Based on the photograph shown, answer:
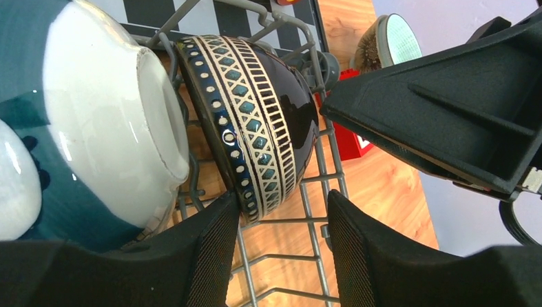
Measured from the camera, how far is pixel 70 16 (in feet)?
0.301

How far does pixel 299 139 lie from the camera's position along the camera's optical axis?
146 mm

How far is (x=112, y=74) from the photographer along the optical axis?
0.311 ft

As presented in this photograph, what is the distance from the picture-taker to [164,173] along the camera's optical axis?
11.1 centimetres

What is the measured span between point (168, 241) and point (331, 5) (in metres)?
0.424

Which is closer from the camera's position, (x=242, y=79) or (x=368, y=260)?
(x=368, y=260)

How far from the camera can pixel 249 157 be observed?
132 millimetres

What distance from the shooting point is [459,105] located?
0.117 metres

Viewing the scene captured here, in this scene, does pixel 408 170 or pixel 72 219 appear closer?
pixel 72 219

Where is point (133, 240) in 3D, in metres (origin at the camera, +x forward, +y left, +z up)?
(0.105, 0.048, -0.030)

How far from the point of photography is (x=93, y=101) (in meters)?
0.087

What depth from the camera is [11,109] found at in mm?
73

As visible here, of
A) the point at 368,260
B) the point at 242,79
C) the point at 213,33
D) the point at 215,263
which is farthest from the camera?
the point at 213,33

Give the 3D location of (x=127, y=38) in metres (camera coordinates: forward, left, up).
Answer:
(0.113, 0.053, 0.043)

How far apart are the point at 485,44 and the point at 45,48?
0.151m

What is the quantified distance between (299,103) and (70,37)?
0.312 feet

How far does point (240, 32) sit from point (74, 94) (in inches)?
7.74

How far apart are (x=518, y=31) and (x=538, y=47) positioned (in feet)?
0.039

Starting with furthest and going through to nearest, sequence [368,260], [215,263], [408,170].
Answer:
[408,170]
[215,263]
[368,260]

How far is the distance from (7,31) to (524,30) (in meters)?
0.169

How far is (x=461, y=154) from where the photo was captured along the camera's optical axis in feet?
0.402

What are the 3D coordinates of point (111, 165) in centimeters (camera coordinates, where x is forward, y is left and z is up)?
(8.9, 4.7, -0.3)

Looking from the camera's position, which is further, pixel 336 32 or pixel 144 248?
pixel 336 32
